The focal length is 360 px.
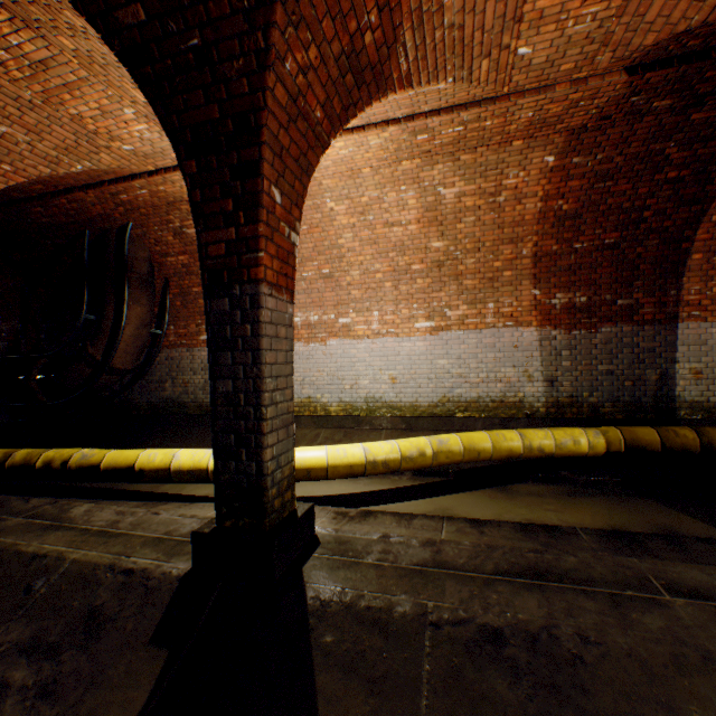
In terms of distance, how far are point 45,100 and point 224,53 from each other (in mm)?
3461

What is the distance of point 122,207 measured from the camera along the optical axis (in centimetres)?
646

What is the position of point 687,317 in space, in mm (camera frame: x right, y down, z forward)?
(5389, -668, 5855)

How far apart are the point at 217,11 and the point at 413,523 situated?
167 inches

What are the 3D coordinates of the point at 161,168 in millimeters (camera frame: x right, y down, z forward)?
(-2982, -2880, 5438)

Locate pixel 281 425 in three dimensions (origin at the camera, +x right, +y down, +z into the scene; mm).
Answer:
(-549, 485, 2564)

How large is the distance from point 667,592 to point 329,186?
6.16m

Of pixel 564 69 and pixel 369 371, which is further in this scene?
pixel 369 371

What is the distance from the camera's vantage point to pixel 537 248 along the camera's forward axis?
6.21 meters

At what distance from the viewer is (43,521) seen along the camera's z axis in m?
3.19

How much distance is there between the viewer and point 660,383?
598 centimetres

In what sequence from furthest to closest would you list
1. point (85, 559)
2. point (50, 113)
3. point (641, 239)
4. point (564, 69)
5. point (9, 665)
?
point (641, 239)
point (50, 113)
point (564, 69)
point (85, 559)
point (9, 665)

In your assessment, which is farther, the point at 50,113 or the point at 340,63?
the point at 50,113

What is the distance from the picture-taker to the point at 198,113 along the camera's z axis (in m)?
2.29

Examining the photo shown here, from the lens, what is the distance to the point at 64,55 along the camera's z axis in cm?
345

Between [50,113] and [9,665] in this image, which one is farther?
[50,113]

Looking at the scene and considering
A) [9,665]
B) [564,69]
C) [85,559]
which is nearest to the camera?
[9,665]

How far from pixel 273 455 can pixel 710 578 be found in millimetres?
2735

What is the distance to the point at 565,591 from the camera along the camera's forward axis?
2.02m

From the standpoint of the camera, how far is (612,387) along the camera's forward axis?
6164 millimetres

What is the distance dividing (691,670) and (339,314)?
658 cm

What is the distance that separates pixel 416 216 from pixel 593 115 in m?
2.69

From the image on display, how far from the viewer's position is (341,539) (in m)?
2.69
